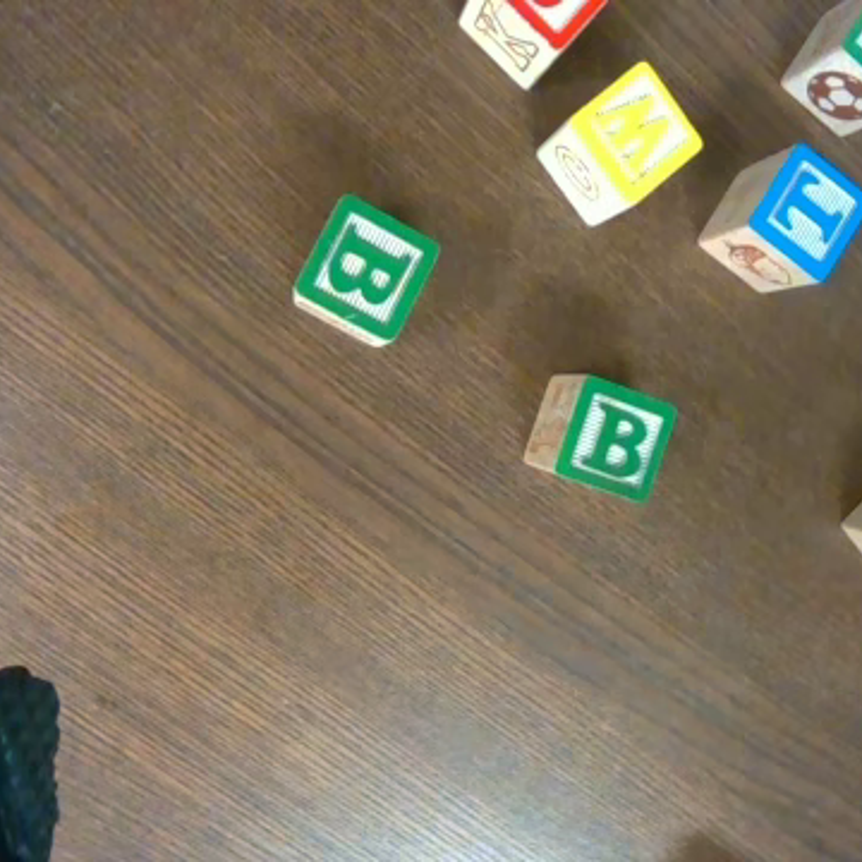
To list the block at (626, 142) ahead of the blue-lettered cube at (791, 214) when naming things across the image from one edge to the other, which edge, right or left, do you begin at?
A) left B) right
A)
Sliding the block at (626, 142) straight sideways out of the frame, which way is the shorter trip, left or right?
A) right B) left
A)
